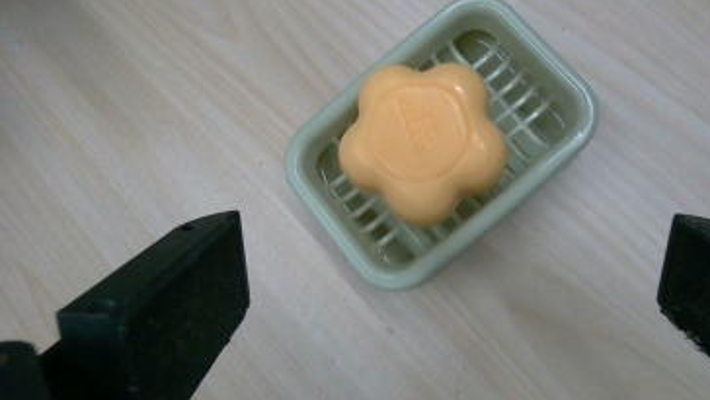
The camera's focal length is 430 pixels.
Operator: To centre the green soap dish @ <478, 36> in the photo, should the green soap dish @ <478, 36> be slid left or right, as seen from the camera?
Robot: Left.
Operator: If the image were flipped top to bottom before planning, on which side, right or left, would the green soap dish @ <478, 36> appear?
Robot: Right.
